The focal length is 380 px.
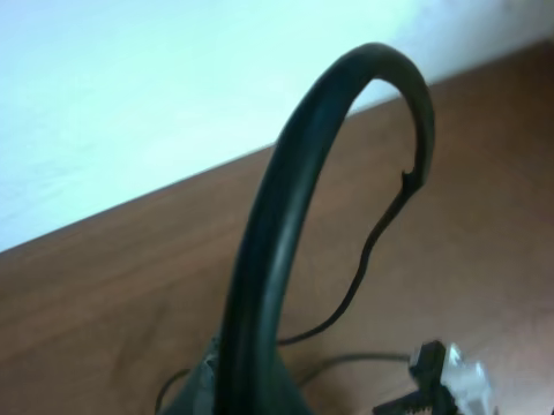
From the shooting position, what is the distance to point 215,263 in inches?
21.20

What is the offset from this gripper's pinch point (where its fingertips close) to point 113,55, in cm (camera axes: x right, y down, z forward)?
(-15.5, -18.6, 26.8)

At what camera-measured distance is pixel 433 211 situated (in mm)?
612

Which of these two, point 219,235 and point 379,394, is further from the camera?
point 219,235

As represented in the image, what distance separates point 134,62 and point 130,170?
177 mm

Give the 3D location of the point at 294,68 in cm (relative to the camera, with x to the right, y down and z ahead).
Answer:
(2.4, -19.0, 51.4)

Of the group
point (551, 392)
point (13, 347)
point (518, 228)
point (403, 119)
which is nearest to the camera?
point (13, 347)

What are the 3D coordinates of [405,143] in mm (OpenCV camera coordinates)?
(224, -112, 673)

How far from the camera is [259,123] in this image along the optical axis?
0.575m

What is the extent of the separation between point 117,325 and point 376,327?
35.0 centimetres

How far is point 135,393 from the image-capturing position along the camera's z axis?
449mm

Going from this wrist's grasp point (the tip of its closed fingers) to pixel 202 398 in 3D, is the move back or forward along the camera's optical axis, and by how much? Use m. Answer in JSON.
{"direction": "back", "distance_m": 0.036}

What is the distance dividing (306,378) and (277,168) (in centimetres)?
47.6

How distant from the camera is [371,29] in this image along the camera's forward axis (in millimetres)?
525

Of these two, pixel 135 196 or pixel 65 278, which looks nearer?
pixel 65 278

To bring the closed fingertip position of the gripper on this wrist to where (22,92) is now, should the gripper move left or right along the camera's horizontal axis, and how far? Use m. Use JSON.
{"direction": "left", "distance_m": 0.238}

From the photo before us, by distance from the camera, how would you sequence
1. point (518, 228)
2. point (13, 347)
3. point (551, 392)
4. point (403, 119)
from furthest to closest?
point (403, 119)
point (518, 228)
point (551, 392)
point (13, 347)

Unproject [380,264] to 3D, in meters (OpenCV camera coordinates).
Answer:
(0.150, 0.084, 0.561)

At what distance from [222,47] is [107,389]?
43.5 centimetres

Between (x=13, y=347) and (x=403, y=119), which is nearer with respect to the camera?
(x=13, y=347)

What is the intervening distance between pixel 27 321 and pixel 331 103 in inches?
22.13

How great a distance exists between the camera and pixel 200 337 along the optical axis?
489mm

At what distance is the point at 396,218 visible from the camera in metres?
0.600

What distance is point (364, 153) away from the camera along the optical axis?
654 millimetres

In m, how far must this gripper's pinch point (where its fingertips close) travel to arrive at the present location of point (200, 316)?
0.433

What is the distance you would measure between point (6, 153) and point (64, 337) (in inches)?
9.67

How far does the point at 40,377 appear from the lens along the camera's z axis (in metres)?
0.446
